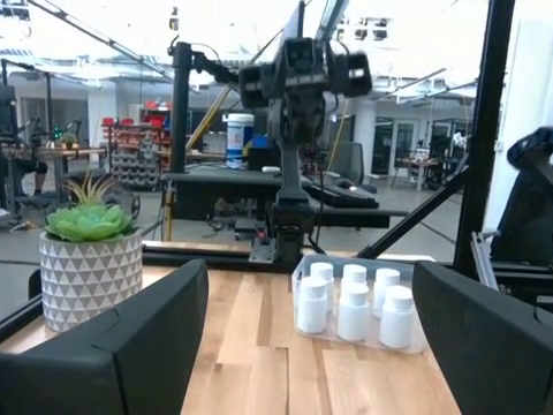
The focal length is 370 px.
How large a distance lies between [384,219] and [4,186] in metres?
3.885

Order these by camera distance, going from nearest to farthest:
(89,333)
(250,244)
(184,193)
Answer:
1. (89,333)
2. (250,244)
3. (184,193)

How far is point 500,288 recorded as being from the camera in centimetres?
80.1

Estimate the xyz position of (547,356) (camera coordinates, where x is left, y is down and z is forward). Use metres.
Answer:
(-0.044, 0.024, 0.059)

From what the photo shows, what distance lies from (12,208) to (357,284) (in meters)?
4.175

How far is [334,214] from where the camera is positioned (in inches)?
52.14

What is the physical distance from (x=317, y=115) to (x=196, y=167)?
949 millimetres

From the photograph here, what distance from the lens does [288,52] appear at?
53.6cm

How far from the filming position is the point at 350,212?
4.342 ft

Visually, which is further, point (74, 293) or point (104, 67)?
point (104, 67)

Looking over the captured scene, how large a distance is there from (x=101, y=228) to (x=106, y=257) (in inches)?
1.56

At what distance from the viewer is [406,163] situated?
15.633 ft

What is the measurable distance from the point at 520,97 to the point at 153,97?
419.7 centimetres

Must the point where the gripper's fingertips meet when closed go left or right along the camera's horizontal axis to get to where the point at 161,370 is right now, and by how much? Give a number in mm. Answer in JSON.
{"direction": "left", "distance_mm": 34}

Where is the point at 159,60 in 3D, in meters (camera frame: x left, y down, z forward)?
(1.524, -1.915, 4.873)

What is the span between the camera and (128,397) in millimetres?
61

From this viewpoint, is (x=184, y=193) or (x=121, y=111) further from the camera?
(x=121, y=111)

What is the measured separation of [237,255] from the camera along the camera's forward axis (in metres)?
0.865

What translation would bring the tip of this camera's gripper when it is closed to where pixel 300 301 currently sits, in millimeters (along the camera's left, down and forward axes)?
(-24, 118, 438)

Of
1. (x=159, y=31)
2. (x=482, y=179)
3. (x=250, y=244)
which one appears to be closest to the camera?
(x=482, y=179)

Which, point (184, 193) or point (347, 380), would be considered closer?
point (347, 380)

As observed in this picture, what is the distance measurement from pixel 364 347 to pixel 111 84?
5.191 metres

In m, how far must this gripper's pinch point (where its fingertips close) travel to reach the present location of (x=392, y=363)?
0.446

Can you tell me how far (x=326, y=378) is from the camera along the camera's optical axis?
45.2 centimetres

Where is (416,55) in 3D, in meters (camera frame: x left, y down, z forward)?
(-1.728, -1.868, 4.586)

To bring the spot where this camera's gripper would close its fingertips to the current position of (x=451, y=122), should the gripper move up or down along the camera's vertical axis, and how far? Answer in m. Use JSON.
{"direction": "up", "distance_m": 1.084}

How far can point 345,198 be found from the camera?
1346 millimetres
